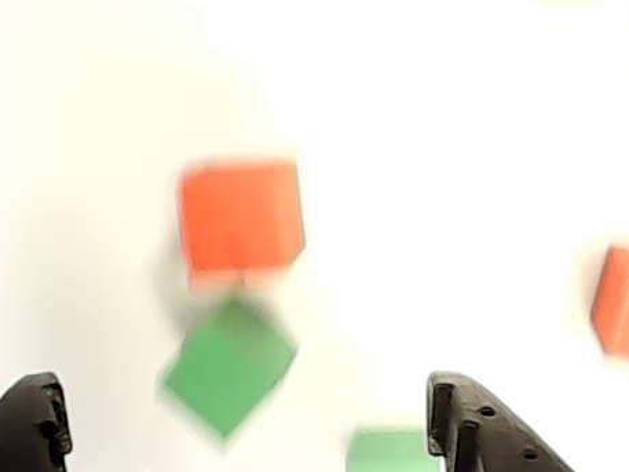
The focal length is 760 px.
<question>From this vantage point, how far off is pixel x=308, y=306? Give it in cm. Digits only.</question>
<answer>18.3</answer>
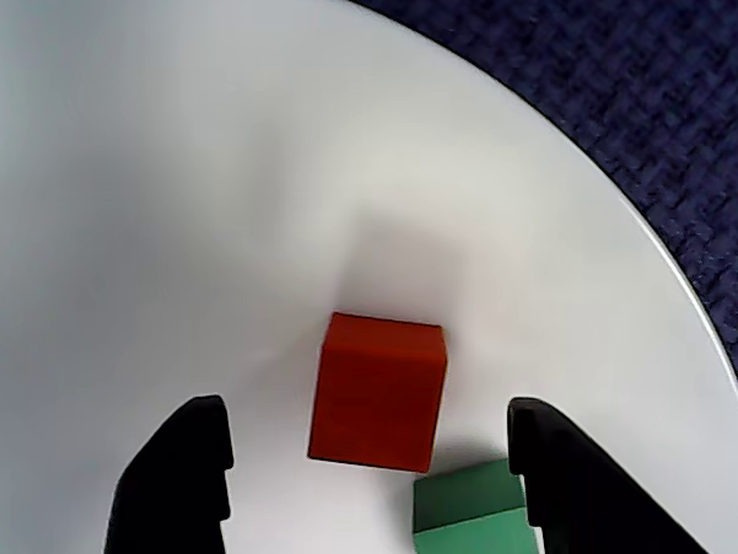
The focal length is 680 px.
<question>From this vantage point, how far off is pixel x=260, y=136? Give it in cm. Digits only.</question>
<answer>11.9</answer>
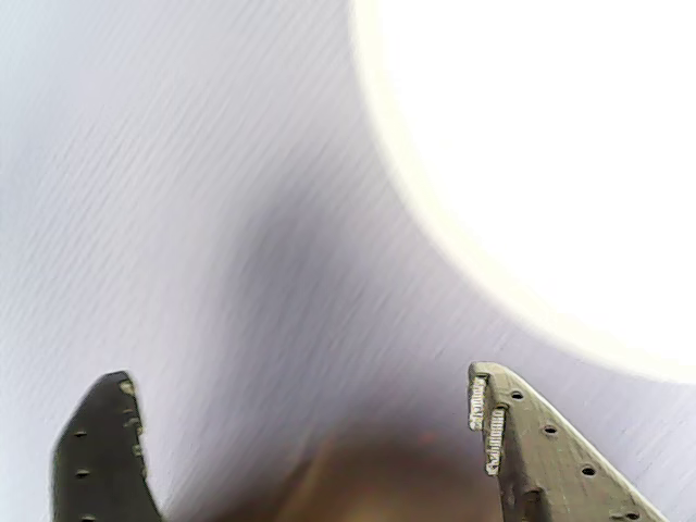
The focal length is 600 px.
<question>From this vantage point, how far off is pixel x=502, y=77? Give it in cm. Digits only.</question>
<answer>20.0</answer>
